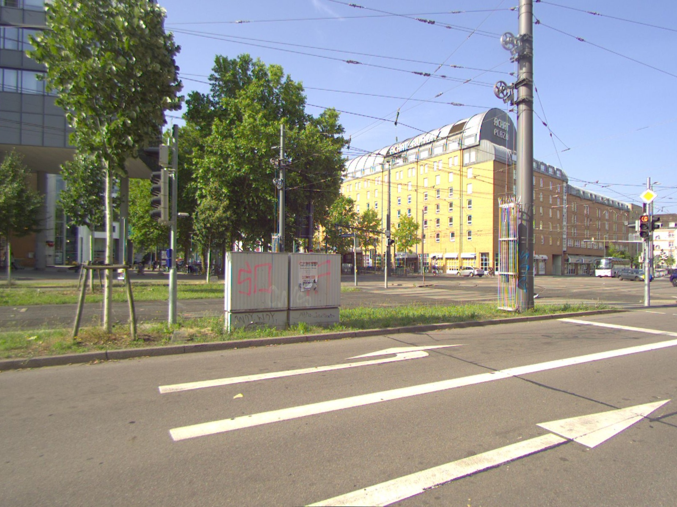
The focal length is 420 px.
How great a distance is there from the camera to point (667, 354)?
6499 mm

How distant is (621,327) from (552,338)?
272 centimetres

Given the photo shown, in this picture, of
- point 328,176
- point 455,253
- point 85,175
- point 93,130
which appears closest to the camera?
point 93,130

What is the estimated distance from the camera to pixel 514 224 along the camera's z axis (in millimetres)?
11305

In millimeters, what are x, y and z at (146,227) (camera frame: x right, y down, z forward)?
(-26569, -3511, 58012)

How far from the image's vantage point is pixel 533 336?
305 inches

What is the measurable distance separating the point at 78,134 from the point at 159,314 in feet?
19.8

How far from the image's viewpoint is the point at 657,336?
7.88 m

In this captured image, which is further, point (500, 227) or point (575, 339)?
point (500, 227)

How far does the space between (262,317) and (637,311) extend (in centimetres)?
1066

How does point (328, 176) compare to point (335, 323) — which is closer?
point (335, 323)

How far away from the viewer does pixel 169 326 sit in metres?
7.88

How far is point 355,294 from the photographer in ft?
60.8

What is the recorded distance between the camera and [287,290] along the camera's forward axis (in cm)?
827

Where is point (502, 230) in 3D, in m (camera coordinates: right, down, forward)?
(4.53, -0.62, 11.43)

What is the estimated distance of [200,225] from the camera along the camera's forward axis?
3178 centimetres

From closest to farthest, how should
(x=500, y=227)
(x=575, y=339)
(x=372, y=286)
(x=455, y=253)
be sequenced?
(x=575, y=339) < (x=500, y=227) < (x=372, y=286) < (x=455, y=253)

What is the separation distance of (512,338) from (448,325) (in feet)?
4.82

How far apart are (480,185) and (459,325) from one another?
69781 millimetres

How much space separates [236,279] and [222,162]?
2904cm

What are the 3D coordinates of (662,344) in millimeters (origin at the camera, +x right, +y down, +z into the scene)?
(5732, 1547, 7269)

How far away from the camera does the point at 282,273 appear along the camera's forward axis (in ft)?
26.8

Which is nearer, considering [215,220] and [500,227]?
[500,227]
